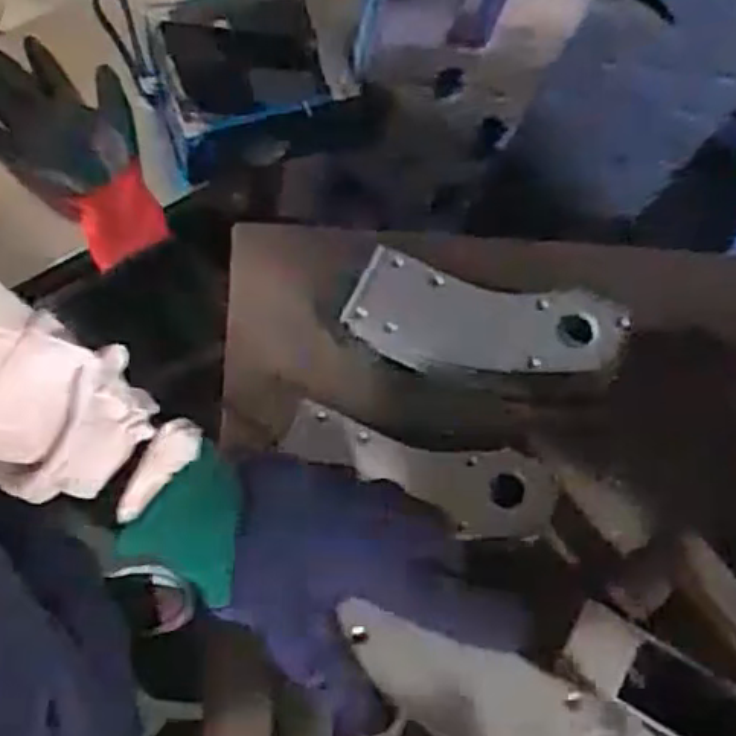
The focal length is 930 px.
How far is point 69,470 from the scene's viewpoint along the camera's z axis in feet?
1.33

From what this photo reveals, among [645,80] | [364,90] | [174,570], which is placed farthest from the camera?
[645,80]

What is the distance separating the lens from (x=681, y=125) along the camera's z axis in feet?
3.22

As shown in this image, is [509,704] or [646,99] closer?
[509,704]

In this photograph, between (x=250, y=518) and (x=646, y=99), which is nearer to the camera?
(x=250, y=518)

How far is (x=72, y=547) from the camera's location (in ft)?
1.34

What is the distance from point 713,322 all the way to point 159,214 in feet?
1.42

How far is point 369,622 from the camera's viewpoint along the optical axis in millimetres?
433

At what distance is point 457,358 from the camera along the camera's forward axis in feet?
2.06

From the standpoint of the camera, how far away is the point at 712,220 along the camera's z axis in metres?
1.04

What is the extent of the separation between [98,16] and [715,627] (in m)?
0.72

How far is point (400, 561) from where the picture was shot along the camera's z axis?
44.6cm

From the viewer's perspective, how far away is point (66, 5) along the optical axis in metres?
0.84

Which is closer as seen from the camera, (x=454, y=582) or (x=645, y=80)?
(x=454, y=582)

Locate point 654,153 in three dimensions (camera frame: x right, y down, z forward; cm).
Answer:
(28.4, -21.5, 100.9)

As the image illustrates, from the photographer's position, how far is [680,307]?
71.8 cm

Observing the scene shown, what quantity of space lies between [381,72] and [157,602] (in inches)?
20.37

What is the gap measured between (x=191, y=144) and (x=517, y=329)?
33.2cm

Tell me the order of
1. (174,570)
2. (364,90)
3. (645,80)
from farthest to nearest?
(645,80)
(364,90)
(174,570)

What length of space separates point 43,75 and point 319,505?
54.2cm

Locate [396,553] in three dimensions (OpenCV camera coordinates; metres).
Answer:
(0.012, 0.090, 0.446)

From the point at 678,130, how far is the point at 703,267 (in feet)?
1.04

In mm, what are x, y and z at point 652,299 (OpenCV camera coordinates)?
(203, -48, 718)
